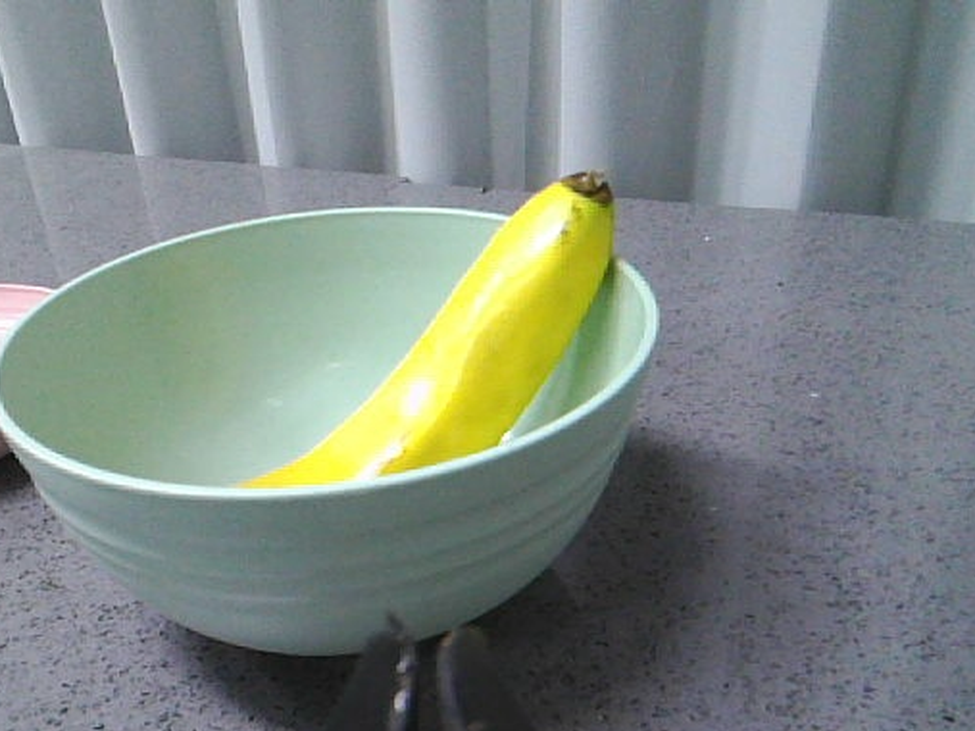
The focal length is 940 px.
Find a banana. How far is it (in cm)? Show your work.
Pixel: (497, 337)
Edge pixels: (423, 331), (514, 422)
Span in the image = sqrt((514 - 423)^2 + (422 - 331)^2) = 129 px
True span ≈ 4.3 cm
Distance = focal length * true span / span in the image = 940 * 4.3 / 129 = 31.3 cm
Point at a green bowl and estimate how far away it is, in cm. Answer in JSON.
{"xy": [181, 370], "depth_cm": 35.6}
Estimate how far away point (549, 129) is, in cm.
68.1
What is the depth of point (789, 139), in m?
0.598
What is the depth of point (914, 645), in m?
0.281
